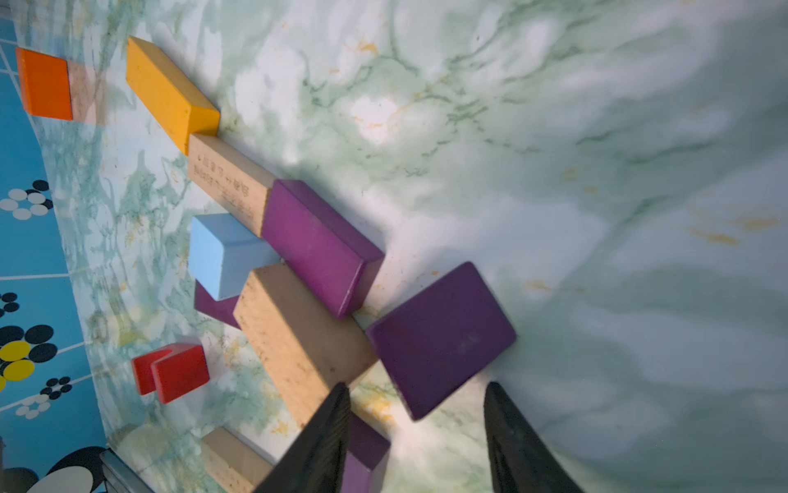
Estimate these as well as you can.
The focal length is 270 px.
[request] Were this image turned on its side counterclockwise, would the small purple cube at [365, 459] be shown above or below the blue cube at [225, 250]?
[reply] above
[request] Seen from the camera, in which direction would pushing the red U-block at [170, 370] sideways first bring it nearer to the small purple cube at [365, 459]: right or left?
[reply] right
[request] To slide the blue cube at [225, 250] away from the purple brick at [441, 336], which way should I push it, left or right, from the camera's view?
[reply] left
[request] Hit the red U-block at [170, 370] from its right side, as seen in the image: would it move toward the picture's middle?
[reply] no
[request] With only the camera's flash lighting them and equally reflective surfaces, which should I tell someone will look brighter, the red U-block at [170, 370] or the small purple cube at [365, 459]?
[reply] the small purple cube
